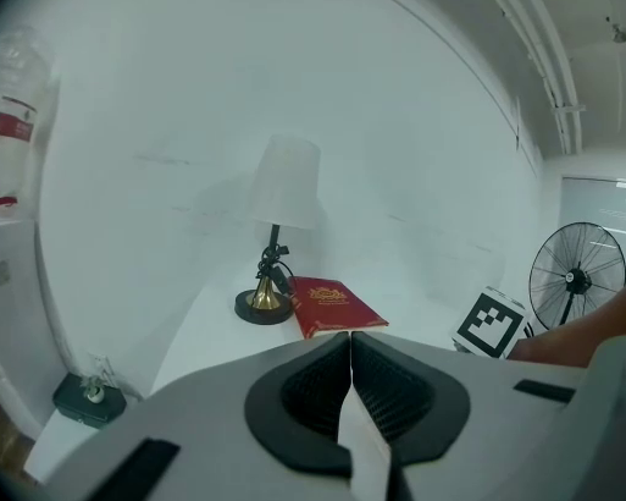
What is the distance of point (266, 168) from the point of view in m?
0.328

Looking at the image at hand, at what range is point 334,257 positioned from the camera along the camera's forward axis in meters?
0.586

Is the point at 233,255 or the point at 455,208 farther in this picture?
the point at 455,208

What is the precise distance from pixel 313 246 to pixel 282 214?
9.62 inches

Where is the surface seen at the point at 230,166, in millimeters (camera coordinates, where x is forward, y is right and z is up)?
(453, -224, 217)

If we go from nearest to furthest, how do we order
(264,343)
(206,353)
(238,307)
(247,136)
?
(206,353), (264,343), (238,307), (247,136)

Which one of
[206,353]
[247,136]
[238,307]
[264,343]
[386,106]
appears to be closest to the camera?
[206,353]

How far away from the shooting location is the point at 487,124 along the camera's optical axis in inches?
26.94

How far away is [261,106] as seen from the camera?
43.4 cm

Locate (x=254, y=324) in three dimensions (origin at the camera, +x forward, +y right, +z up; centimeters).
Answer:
(37.1, -12.5, -15.3)

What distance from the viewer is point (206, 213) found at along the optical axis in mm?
461

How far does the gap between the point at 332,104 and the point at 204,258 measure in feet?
1.918

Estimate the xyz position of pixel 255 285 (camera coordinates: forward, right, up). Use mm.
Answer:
(532, -168, -101)

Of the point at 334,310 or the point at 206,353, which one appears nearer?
the point at 206,353

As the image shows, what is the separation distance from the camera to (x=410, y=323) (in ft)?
1.742

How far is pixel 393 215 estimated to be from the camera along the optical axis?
61.3cm

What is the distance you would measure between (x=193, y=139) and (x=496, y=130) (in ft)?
5.352

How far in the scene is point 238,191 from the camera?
0.473m

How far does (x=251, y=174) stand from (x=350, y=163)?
29.7cm

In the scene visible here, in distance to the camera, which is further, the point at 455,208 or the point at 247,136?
the point at 455,208

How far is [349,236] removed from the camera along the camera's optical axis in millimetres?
585

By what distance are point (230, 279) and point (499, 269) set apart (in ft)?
5.644

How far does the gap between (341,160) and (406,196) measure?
0.950 feet
